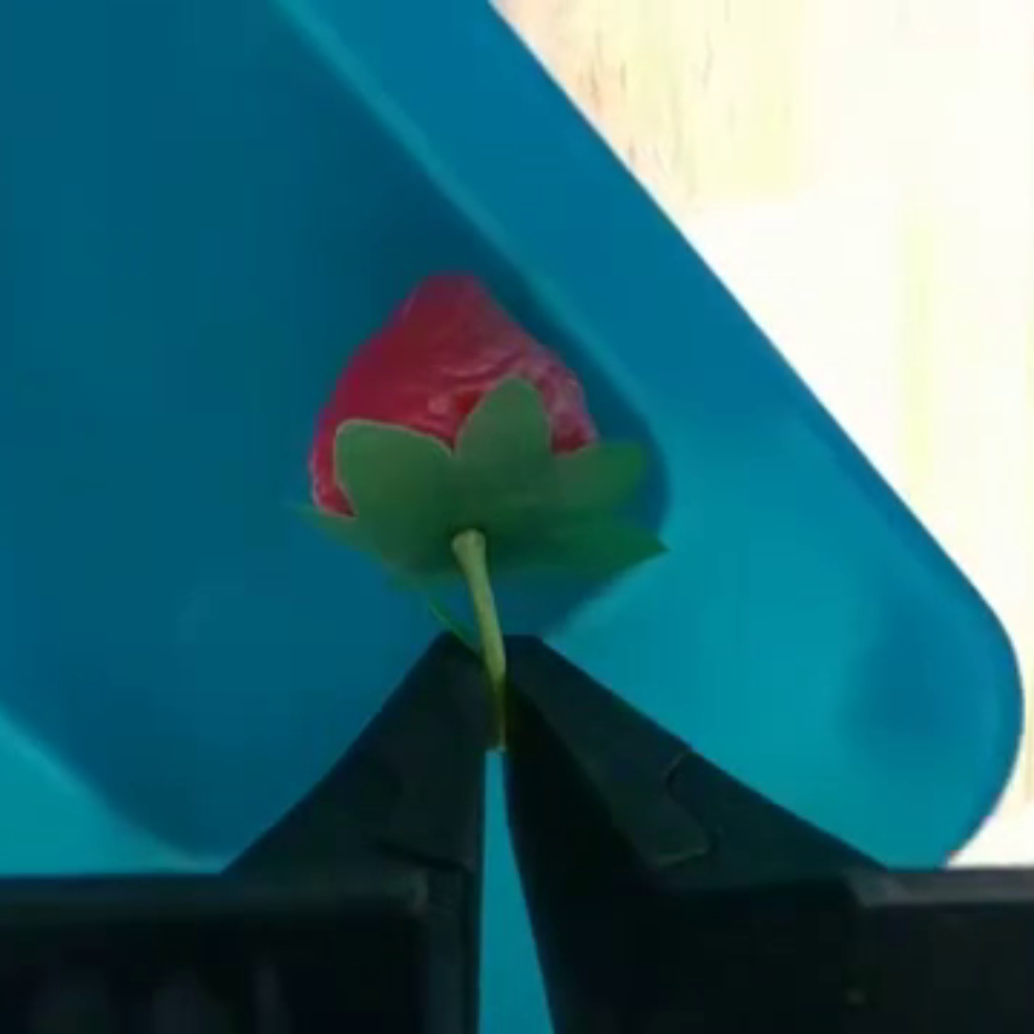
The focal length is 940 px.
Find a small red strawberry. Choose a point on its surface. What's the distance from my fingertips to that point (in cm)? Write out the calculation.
Where the fingertips would meet: pixel (511, 673), depth ≈ 10.9 cm
Small red strawberry: pixel (443, 374), depth ≈ 10.9 cm
Ahead = object depth − fingertip depth = 10.9 − 10.9 = 0.0 cm
Right of the fingertips ≈ -0.8 cm
Down from the fingertips ≈ -3.5 cm
Distance = √(ahead² + right² + down²) = √(0.0² + (-0.8)² + (-3.5)²) = 3.6 cm
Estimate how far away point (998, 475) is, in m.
0.134
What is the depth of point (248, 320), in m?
0.129
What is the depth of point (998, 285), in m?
0.126
